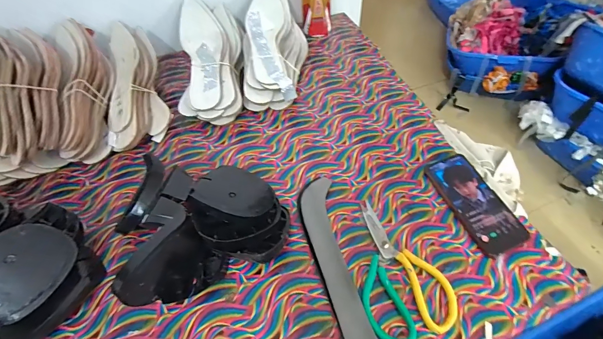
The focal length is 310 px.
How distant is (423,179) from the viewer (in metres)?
0.50

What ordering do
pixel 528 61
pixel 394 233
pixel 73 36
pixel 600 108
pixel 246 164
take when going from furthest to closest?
1. pixel 528 61
2. pixel 600 108
3. pixel 73 36
4. pixel 246 164
5. pixel 394 233

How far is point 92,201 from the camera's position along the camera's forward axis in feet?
1.69

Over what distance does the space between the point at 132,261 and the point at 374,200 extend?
1.066ft

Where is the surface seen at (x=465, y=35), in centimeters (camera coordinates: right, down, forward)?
(84.0, -68.7, 152.4)

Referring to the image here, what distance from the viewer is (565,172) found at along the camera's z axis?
4.064 ft

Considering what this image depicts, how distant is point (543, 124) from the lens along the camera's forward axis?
1.23m

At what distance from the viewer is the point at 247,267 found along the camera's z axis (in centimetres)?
43.7

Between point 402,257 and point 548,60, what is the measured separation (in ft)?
4.71

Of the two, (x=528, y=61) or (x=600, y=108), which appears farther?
(x=528, y=61)

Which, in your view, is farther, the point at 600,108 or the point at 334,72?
the point at 600,108

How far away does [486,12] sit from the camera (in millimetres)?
1500

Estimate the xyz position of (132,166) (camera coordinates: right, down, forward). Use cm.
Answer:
(-28.6, -0.6, 55.5)

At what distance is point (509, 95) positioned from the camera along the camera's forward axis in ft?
4.71

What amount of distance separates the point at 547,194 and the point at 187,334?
58.17 inches

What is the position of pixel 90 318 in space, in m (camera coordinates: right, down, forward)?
(-0.260, 0.183, 0.413)

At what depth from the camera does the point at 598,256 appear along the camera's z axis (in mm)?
1066

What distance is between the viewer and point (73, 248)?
1.335ft

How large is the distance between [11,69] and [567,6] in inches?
88.02

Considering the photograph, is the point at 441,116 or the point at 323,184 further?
the point at 441,116

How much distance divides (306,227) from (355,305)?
0.12m

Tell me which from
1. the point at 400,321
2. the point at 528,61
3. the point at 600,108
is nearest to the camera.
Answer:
the point at 400,321

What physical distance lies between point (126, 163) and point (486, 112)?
157.2cm
